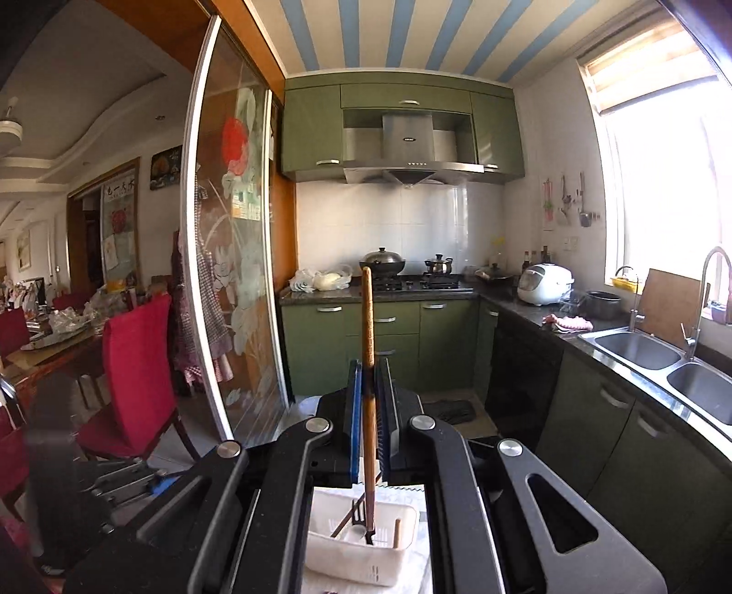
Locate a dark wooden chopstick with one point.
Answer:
(367,338)

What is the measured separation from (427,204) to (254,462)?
7.452 feet

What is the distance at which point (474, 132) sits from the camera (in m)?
1.62

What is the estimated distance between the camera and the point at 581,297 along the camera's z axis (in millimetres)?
1147

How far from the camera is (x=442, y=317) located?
68.41 inches

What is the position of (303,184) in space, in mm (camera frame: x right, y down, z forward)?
(-484, -933, 2086)

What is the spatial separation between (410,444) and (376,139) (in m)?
2.31

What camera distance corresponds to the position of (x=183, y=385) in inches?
75.19

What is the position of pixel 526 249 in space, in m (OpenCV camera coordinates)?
(1.224, -0.394, 1.849)

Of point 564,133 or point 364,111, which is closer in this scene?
point 564,133

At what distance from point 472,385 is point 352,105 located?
2136 millimetres

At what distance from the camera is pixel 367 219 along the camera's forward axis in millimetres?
2141

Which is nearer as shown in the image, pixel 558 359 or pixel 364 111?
pixel 558 359

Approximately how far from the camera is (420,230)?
2153mm

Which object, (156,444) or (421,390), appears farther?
(421,390)

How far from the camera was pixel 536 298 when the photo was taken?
50.39 inches

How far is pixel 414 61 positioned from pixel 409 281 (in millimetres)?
1583

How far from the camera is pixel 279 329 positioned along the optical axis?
176.5 cm

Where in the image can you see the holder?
[362,548]
